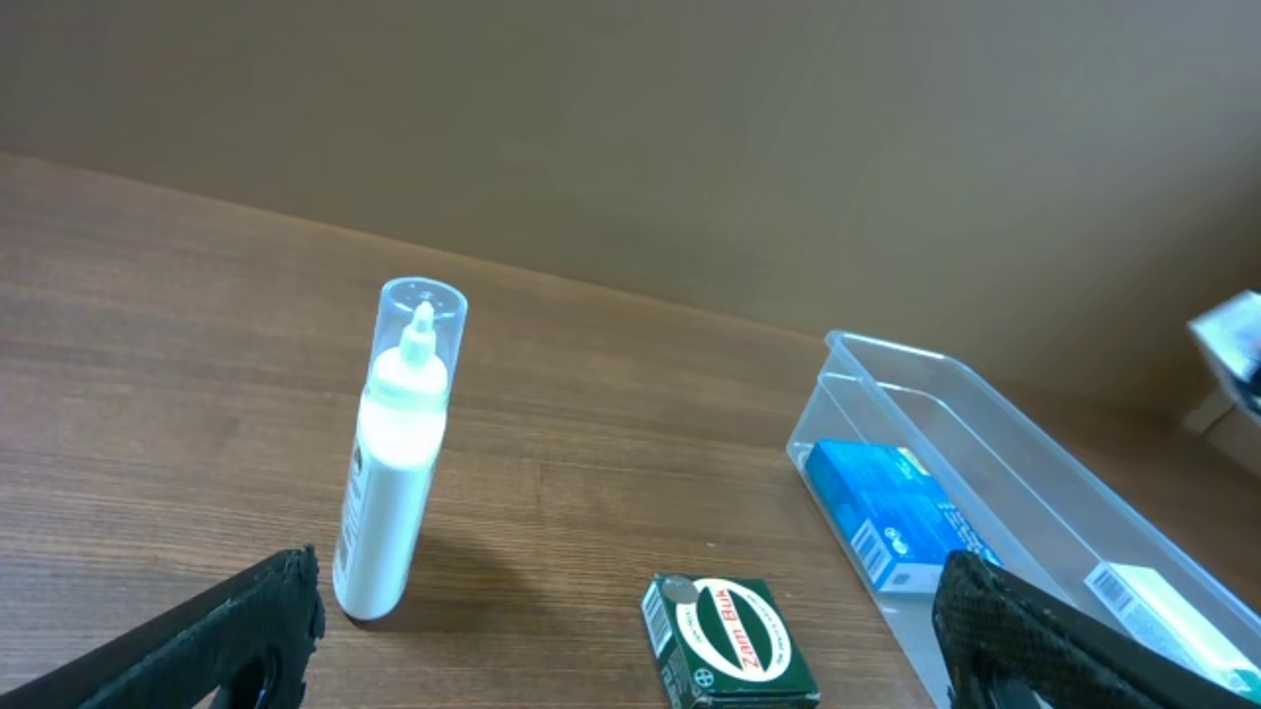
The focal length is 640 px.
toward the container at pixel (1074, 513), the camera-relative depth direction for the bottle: farther
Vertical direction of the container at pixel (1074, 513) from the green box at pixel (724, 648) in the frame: up
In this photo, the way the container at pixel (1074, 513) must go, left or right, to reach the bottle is left.
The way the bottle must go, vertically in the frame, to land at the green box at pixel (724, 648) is down.
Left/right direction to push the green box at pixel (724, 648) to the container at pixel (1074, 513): right.
